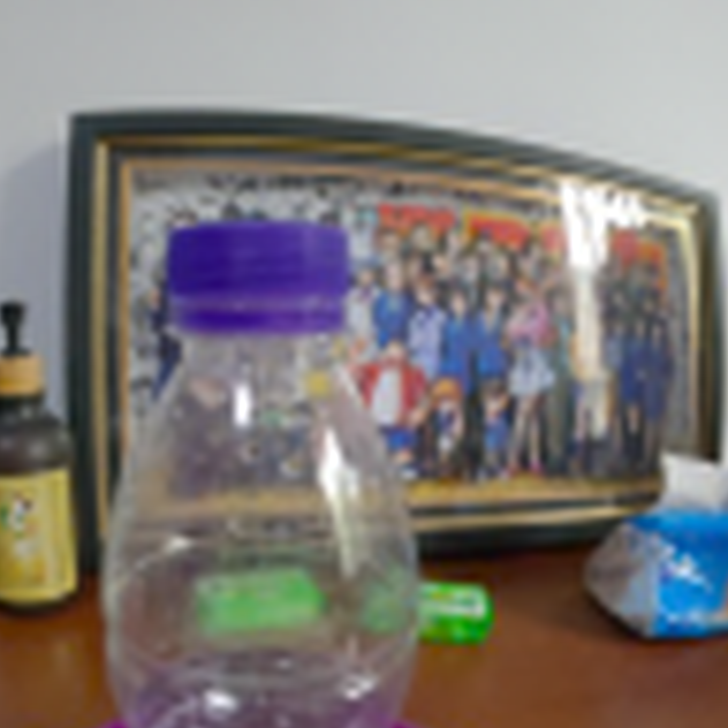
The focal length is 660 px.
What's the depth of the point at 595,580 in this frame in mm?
452 mm.
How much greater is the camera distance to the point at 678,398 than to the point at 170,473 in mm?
513 mm.
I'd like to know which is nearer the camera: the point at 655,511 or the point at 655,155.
The point at 655,511.
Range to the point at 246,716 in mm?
87 mm.
